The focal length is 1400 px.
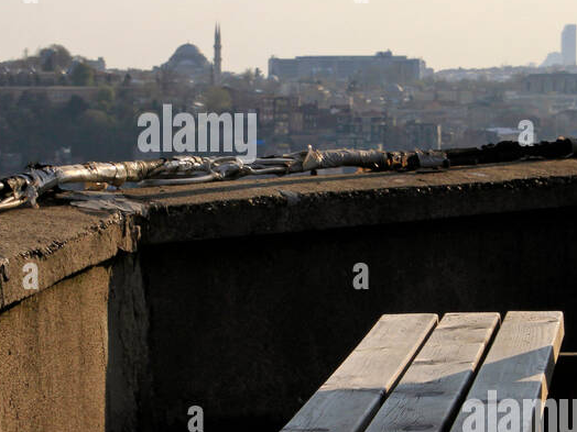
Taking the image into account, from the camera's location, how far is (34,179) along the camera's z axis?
12.2 ft

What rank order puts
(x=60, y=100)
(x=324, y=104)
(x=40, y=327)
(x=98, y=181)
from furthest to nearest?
1. (x=60, y=100)
2. (x=324, y=104)
3. (x=98, y=181)
4. (x=40, y=327)

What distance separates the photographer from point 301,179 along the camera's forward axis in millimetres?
4464

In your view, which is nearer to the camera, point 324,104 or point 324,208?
point 324,208

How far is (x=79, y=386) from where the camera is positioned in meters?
3.30

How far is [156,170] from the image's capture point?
428cm

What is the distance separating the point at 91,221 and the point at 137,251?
368 mm

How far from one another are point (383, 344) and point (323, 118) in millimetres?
15409

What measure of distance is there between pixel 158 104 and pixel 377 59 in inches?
1197

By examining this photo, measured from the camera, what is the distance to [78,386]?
10.8 feet

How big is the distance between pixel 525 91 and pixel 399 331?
22268mm

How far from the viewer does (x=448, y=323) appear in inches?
122

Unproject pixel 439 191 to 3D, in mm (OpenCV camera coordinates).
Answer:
(455, -74, 4253)

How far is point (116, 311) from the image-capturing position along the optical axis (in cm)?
360

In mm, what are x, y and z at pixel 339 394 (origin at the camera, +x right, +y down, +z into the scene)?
(86, 302, 2391)

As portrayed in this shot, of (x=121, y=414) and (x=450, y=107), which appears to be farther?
(x=450, y=107)

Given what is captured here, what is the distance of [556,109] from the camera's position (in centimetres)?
2152

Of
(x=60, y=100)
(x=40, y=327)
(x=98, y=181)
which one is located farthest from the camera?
(x=60, y=100)

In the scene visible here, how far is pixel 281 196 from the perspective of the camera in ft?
13.0

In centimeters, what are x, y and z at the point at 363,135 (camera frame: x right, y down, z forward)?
(91, -97, 1698)

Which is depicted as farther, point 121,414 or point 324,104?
point 324,104

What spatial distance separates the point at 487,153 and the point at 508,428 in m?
2.80

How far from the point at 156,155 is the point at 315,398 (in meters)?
2.26
